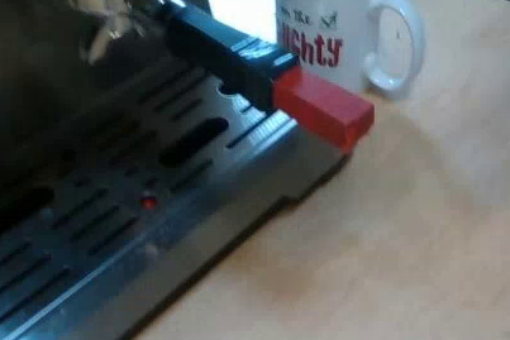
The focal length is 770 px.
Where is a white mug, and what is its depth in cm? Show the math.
Position in the image: (330, 0)
Edges: (277, 16), (419, 16)
Span in pixels = 419 - 277 = 142 px
Actual span ~ 10.4 cm
Depth = focal length * actual span / span in pixels = 770 * 10.4 / 142 = 56.4 cm
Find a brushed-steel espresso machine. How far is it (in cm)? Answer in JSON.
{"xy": [80, 170], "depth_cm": 46.1}
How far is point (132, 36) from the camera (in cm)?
50.4
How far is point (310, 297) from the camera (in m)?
0.467
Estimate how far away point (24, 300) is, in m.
0.393
